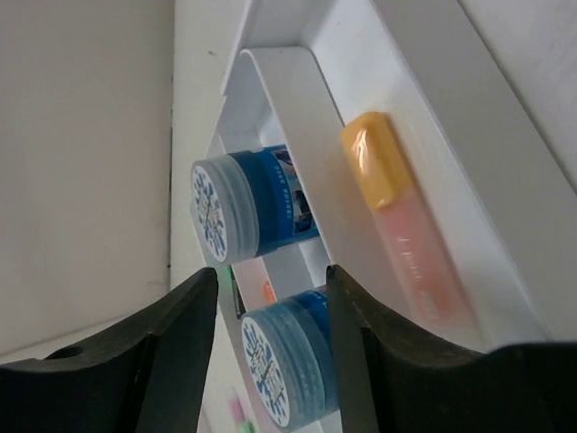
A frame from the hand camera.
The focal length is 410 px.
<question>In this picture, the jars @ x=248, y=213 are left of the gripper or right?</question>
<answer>My answer: left.</answer>
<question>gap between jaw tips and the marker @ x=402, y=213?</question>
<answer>77 millimetres.</answer>
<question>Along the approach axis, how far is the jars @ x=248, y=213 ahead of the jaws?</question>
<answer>59 millimetres or so.</answer>
